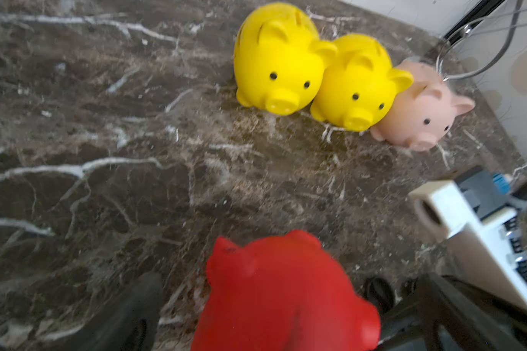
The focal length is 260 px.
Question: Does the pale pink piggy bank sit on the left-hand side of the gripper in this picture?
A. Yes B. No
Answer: B

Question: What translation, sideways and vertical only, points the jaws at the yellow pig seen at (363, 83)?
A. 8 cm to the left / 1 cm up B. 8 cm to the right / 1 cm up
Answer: B

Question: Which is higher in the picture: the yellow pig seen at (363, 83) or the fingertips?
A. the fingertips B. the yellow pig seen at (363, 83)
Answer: B

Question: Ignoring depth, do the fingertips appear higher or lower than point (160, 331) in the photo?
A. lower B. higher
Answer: B

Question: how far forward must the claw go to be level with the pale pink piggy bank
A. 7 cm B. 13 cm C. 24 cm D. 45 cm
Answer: C

